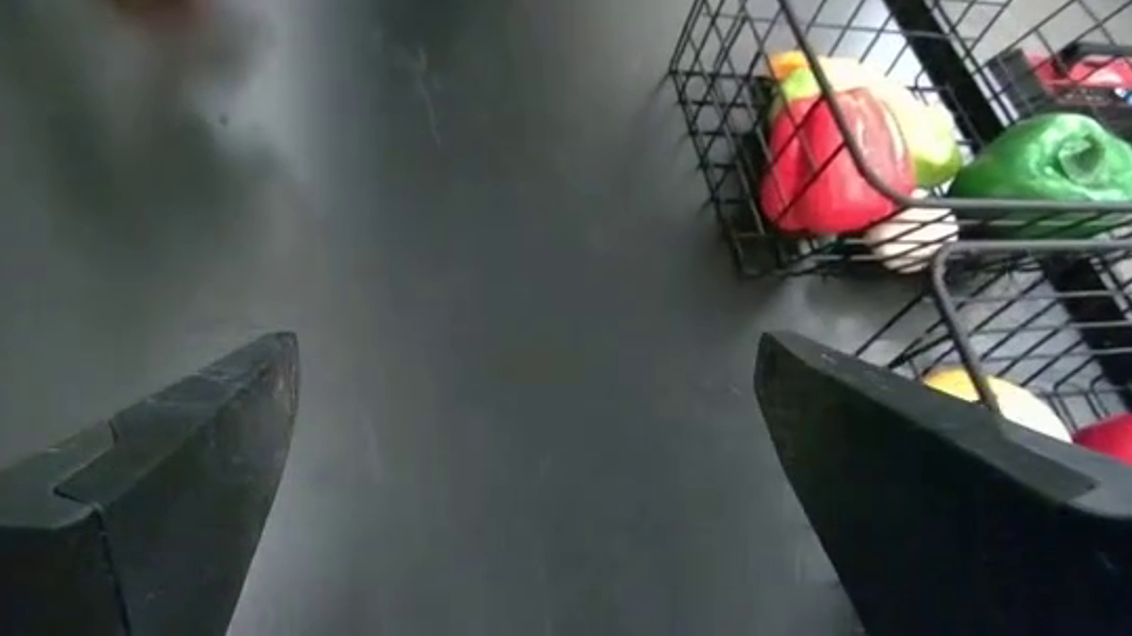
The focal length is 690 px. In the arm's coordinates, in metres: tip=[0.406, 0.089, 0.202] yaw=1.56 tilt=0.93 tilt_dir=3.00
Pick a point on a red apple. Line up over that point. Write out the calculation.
Red apple: at (1122, 436)
Spot straight below the gripper: (425, 566)
Gap right in the image ≈ 0.330 m
Gap up in the image ≈ 0.059 m
Image right, in the arm's axes = (cos(yaw), sin(yaw)) = (cos(1.56), sin(1.56)) = (0.011, 1.000)
Image up, in the arm's axes = (-sin(yaw), cos(yaw)) = (-1.000, 0.011)
Move = gap right × image right + gap up × image up = 0.330 × (0.011, 1.000) + 0.059 × (-1.000, 0.011) = (-0.055, 0.331) m
Target = tip + move = (0.406, 0.089) + (-0.055, 0.331) = (0.351, 0.420) m
Length of the move = √((-0.055)² + 0.331²) = 0.336 m
Lined up to begin with (within 0.02 m)? 0.336 ≥ 0.02, so no
